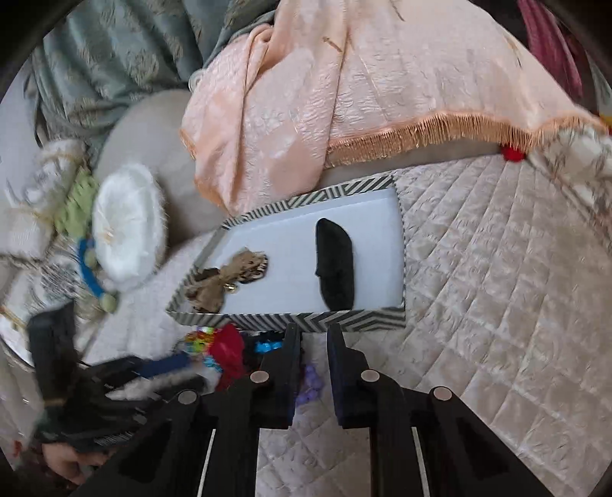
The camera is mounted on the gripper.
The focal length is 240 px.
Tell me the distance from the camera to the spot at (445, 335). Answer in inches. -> About 6.6 inches from the camera.
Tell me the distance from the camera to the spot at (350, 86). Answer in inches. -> About 12.2 inches from the camera.
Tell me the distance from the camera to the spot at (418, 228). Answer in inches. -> About 10.5 inches from the camera.
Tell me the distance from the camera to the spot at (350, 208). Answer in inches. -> About 13.9 inches from the camera.
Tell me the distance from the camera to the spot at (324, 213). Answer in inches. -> About 14.7 inches from the camera.
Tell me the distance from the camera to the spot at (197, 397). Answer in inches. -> About 2.6 inches from the camera.
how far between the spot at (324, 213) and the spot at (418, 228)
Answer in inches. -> Roughly 6.2 inches in a straight line.
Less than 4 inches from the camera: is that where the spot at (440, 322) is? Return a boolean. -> False
